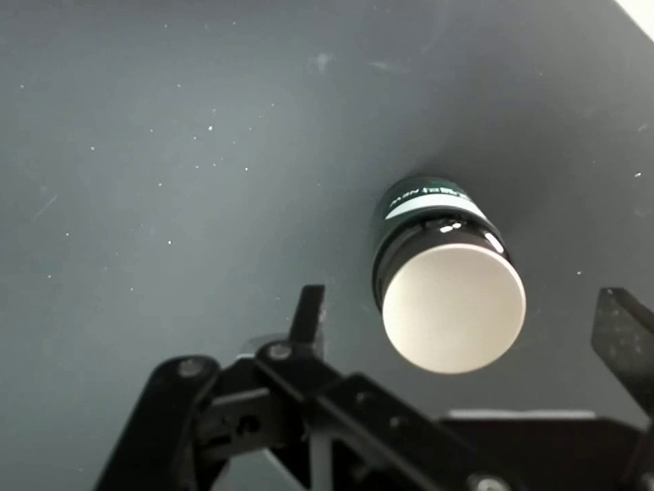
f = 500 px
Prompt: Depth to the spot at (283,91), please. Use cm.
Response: 28.2cm

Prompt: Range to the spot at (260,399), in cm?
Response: 11.3cm

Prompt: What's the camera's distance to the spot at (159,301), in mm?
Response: 330mm

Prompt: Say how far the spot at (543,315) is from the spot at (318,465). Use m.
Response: 0.256m

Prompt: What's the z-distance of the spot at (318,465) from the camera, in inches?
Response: 3.9in

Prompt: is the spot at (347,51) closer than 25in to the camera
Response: Yes

